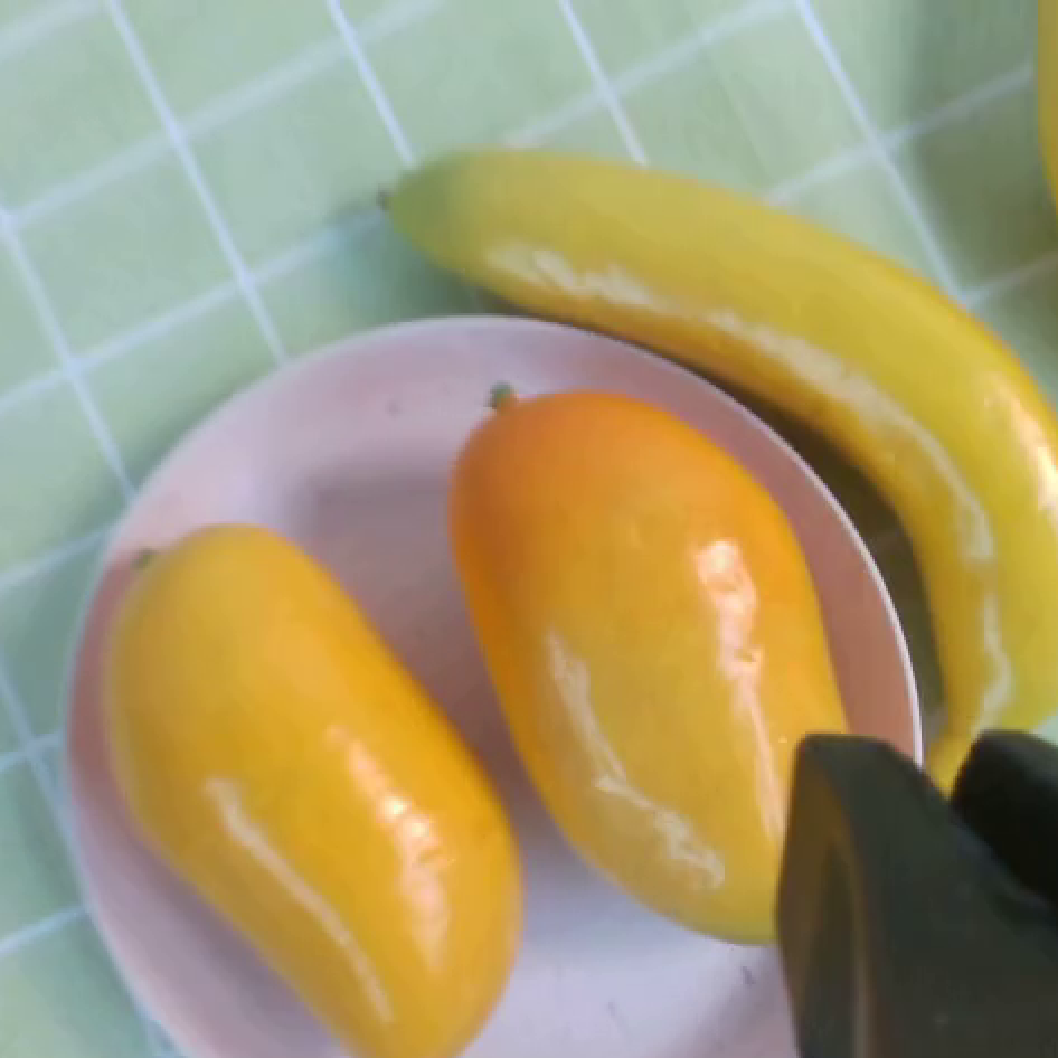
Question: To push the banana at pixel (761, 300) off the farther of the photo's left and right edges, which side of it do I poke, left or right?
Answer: Right

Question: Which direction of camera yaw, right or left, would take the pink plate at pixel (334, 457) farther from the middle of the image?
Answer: Right

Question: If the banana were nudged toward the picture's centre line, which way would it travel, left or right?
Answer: Left

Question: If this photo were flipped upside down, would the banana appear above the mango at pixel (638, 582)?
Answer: No

